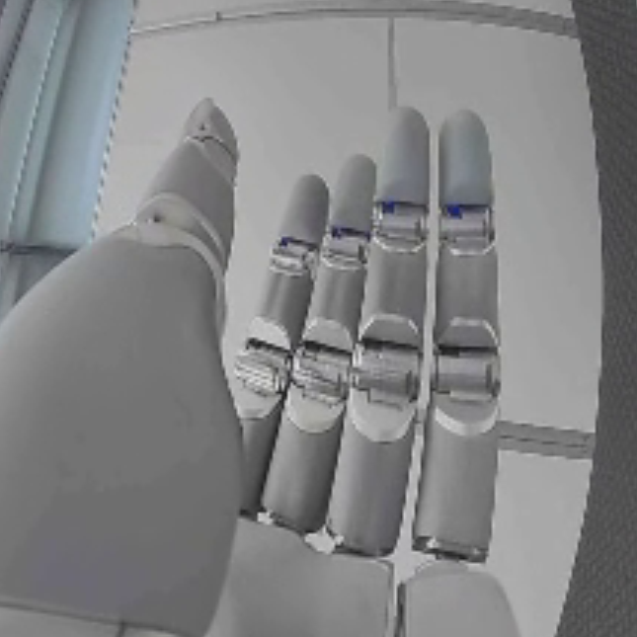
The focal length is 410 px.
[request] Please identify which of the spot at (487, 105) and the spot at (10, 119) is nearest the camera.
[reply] the spot at (487, 105)
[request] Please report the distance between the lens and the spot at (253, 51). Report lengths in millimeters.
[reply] 1027 mm
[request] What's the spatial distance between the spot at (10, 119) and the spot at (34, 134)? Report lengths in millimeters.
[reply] 154 mm
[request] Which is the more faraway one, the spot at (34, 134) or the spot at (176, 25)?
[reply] the spot at (34, 134)
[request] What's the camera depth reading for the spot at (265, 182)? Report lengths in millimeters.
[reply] 1002 mm
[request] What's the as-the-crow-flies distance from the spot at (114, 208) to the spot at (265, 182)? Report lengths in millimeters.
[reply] 457 mm
